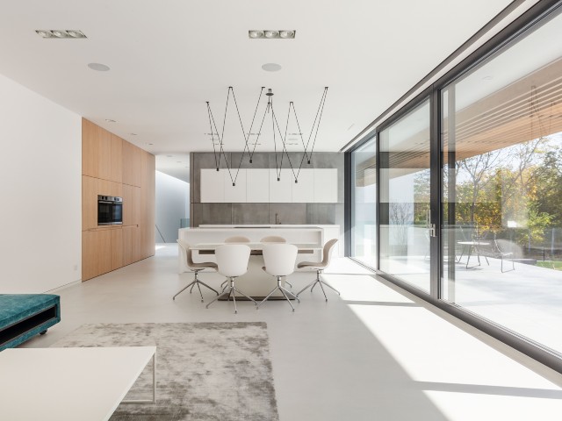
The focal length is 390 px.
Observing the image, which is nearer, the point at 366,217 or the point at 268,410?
the point at 268,410

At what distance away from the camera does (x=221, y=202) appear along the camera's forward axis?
32.9 feet

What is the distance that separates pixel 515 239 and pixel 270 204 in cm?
740

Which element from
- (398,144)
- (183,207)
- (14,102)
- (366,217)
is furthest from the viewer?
(183,207)

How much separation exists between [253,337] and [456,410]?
1912 millimetres

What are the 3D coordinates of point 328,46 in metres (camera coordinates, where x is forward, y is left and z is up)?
(3.97, -0.49, 1.69)

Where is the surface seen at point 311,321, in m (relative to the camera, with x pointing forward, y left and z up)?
(4.29, -0.34, -1.23)

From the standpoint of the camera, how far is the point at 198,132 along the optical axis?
26.3 ft

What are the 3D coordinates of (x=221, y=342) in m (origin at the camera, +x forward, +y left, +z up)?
(3.56, 0.55, -1.22)

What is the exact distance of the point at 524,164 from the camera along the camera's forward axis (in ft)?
10.7

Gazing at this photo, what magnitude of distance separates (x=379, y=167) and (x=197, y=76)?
159 inches

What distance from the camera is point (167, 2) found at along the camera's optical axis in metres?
3.10

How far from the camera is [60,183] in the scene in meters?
6.02

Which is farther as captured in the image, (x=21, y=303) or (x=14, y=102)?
(x=14, y=102)

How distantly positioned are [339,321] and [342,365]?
1.25 metres

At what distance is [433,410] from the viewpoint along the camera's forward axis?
2.34 metres

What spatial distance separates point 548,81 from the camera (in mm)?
2998

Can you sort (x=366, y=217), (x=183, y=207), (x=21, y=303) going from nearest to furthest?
1. (x=21, y=303)
2. (x=366, y=217)
3. (x=183, y=207)

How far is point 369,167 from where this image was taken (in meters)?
8.66

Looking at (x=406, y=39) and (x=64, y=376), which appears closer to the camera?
(x=64, y=376)

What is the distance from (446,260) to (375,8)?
301 cm

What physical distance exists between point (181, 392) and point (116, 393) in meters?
0.87

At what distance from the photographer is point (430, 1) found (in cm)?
312
